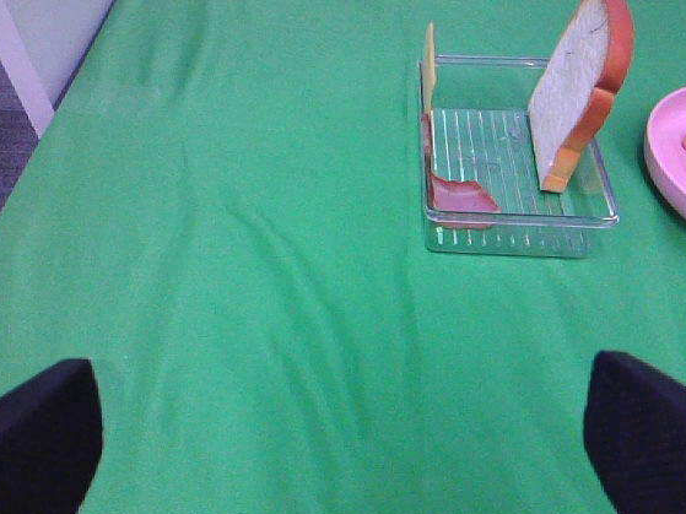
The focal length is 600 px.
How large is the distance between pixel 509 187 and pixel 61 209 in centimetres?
36.1

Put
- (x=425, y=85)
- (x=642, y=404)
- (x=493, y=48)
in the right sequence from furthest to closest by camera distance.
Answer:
(x=493, y=48), (x=425, y=85), (x=642, y=404)

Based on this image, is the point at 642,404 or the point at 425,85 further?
the point at 425,85

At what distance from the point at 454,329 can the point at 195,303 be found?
0.181 m

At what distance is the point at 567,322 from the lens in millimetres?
423

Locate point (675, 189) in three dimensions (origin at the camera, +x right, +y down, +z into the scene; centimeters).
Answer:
(25.2, -5.1, 46.3)

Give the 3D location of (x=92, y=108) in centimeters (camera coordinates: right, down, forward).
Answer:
(-23.1, -13.7, 55.8)

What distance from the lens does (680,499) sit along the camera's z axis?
94 millimetres

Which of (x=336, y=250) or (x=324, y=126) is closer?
(x=336, y=250)

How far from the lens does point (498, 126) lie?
1.803 feet

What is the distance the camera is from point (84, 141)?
0.530 meters

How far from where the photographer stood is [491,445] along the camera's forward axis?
368 millimetres

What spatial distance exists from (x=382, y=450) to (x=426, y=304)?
0.359ft

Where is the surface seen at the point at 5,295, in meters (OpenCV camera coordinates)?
(-0.237, 0.026, 0.429)

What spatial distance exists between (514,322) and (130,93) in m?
0.406

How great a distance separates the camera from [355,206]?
1.599 feet

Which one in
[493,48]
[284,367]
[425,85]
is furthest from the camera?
[493,48]

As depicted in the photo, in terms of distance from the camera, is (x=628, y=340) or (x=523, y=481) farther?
(x=628, y=340)

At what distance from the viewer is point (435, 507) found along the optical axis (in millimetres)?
347

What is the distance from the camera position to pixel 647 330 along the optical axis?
42.0 centimetres

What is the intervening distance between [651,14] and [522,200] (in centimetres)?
35.2

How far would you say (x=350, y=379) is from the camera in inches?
15.48

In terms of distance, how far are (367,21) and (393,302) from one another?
1.208 feet
